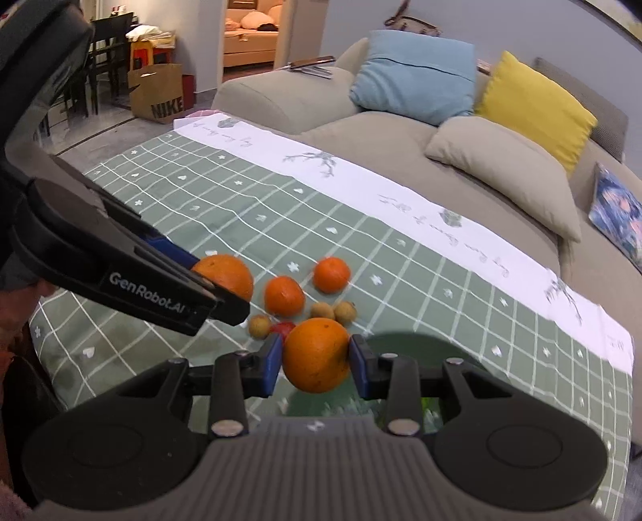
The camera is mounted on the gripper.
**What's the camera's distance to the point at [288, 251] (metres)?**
around 0.389 m

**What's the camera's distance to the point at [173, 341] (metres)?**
around 0.278 m

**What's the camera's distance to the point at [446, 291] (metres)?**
around 0.383 m

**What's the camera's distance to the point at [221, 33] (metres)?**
around 1.610 m

